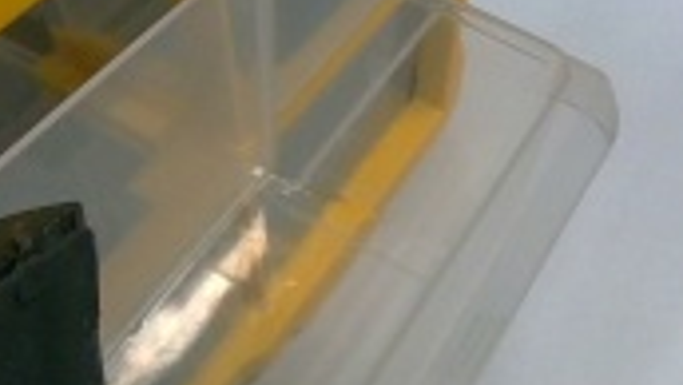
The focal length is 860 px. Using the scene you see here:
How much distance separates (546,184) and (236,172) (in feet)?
0.337

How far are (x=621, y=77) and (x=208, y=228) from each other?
0.270 m

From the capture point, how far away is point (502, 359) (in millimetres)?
331

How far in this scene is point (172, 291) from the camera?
232 mm

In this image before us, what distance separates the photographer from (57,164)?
15.7 centimetres

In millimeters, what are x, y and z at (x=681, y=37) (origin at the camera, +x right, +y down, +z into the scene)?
(180, -82, 440)

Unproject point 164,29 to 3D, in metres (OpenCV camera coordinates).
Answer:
(-0.032, -0.030, 0.162)

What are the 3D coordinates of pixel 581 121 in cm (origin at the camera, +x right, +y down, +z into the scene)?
(4.3, -1.3, 14.9)

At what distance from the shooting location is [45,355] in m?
0.085

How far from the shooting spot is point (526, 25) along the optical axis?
0.443 metres

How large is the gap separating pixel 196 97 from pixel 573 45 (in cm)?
29.5

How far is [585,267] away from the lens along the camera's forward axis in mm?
356

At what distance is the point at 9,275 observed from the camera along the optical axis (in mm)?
80

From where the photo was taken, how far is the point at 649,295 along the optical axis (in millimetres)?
349

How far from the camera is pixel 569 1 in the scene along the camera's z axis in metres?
0.455
